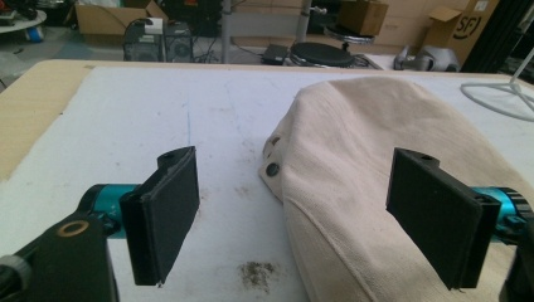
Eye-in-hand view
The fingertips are 94mm off the work surface.
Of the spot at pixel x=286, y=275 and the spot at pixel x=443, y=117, the spot at pixel x=286, y=275 is lower.
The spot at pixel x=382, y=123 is 68mm above the work surface.
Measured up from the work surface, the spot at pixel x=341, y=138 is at 69mm.
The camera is 167mm above the work surface.
